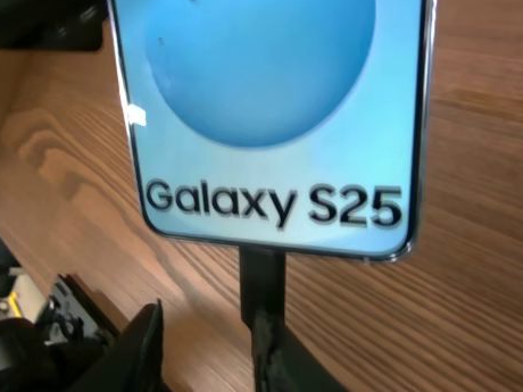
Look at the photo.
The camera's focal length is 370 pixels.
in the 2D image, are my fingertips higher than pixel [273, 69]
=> no
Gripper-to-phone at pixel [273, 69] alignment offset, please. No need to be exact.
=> 14 millimetres right and 61 millimetres up
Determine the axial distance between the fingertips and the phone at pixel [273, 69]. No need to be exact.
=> approximately 10 millimetres
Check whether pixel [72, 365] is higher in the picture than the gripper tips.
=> no
